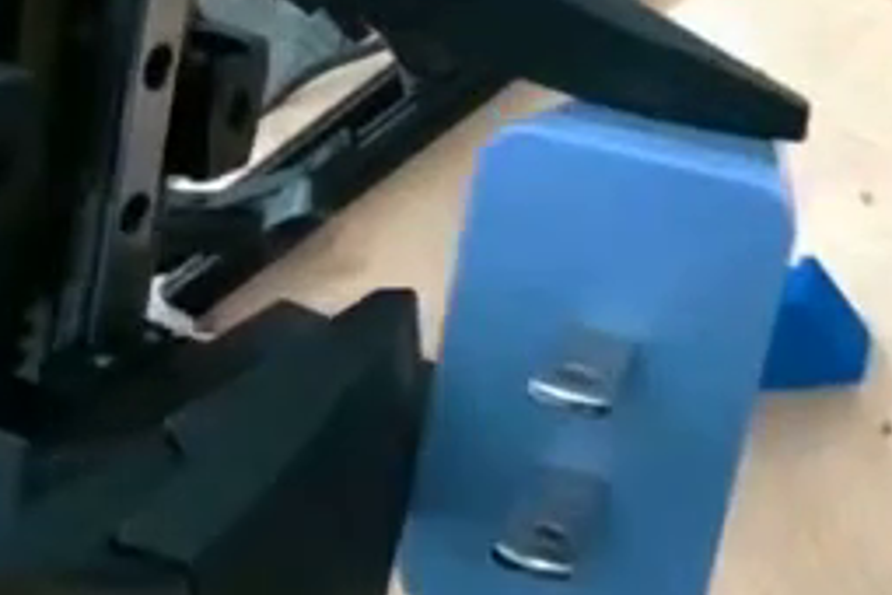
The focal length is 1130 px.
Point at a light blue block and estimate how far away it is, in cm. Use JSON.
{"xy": [631, 225], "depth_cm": 9.7}
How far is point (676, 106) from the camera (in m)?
0.119
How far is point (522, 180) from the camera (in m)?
0.098
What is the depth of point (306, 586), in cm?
7.4
